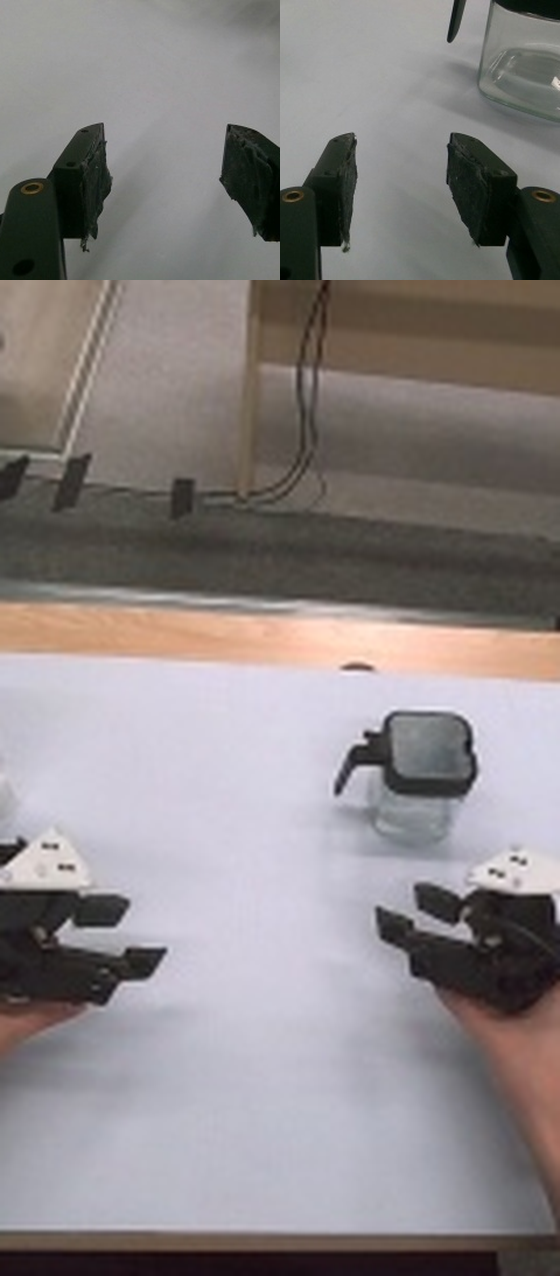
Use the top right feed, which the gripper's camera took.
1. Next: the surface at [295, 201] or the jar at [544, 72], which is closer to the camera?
The surface at [295, 201].
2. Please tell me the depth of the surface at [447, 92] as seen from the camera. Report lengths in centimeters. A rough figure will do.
20 cm.
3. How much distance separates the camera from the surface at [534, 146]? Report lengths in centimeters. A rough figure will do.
17 cm.
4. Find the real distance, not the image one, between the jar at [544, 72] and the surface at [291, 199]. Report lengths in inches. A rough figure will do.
8 in.
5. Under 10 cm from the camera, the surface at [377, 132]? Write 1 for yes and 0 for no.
0
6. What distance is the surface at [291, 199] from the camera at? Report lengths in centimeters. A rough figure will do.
6 cm.
